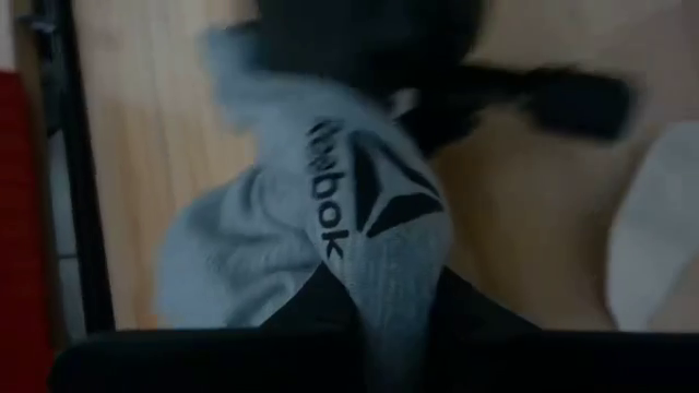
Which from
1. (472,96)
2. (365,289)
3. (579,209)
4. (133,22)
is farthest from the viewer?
(133,22)

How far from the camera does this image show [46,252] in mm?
381

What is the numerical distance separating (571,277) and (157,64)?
1.315 feet

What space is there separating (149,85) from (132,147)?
6.8 cm

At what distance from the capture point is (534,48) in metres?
0.20

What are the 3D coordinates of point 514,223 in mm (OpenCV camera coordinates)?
(92, 13, 200)

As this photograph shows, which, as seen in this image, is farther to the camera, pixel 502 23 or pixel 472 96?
pixel 502 23

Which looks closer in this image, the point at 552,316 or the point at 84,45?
the point at 552,316

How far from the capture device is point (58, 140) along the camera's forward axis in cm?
41.0

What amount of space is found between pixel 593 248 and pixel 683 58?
100mm

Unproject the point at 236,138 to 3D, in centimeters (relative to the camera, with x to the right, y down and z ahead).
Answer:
(-10.0, -5.3, 30.3)

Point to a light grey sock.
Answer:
[273, 239]

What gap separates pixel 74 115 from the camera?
16.20 inches

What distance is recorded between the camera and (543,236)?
19.3 cm

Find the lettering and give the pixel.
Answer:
(331, 214)

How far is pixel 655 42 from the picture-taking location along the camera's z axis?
0.17 metres

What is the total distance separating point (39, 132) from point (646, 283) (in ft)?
1.89

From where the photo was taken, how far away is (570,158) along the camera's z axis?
0.617ft

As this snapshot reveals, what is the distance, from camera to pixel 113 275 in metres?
0.39
